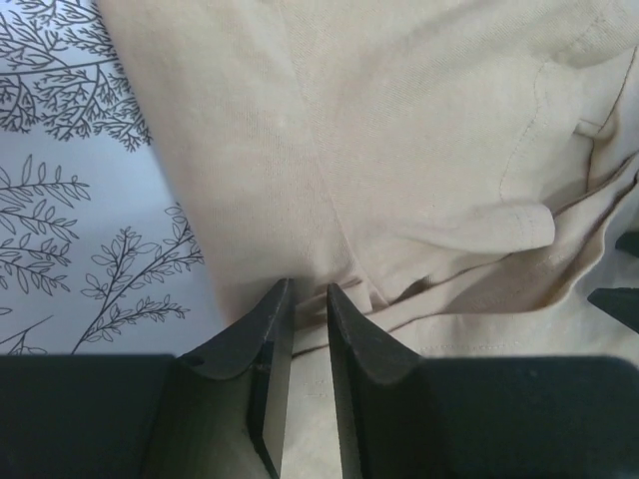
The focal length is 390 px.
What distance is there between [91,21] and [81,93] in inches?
0.78

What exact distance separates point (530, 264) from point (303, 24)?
6.42 inches

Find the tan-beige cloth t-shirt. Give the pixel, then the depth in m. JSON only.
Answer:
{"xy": [419, 130], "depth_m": 0.158}

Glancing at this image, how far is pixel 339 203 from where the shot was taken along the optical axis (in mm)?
153

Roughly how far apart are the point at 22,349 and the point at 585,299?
30.4cm

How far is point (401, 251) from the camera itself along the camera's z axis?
0.171 metres

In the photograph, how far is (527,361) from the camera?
3.3 cm

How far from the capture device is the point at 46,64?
108mm

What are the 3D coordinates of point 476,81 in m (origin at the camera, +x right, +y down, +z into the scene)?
(0.068, -0.067, 0.160)

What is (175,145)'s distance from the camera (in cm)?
12.5

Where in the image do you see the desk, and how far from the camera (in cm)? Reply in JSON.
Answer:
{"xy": [70, 200], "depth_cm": 11.9}

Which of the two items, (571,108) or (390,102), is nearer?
(390,102)

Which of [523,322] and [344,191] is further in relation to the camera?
[523,322]

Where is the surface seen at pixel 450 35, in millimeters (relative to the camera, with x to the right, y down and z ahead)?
(54, -80, 150)

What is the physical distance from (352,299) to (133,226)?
0.288 feet

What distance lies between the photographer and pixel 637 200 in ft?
0.766

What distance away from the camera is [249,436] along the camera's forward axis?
2.32 inches

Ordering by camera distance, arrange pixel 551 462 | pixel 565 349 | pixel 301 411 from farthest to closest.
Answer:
pixel 565 349 → pixel 301 411 → pixel 551 462

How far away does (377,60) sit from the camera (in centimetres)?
14.4
